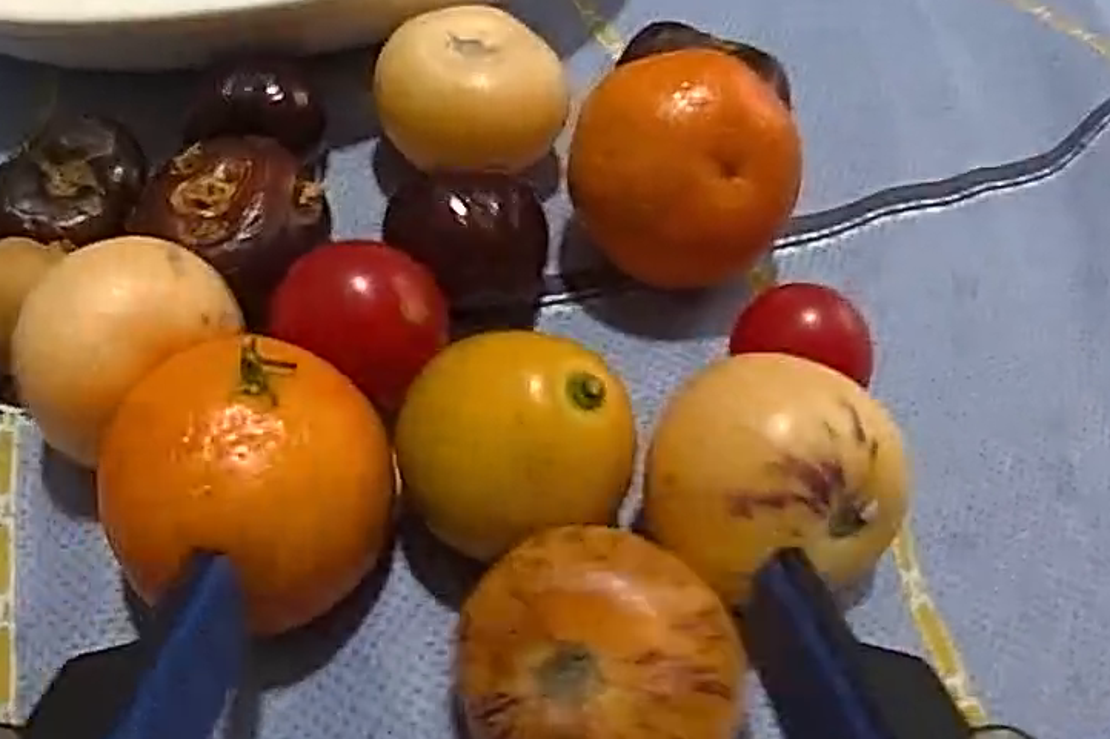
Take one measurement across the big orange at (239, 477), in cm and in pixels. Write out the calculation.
Real span ≈ 4.3 cm
Edges: (106, 437), (390, 524)
Apparent span = √((390 - 106)² + (524 - 437)²) = 297 px
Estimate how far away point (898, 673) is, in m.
0.09
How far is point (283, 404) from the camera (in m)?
0.13
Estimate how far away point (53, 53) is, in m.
0.21
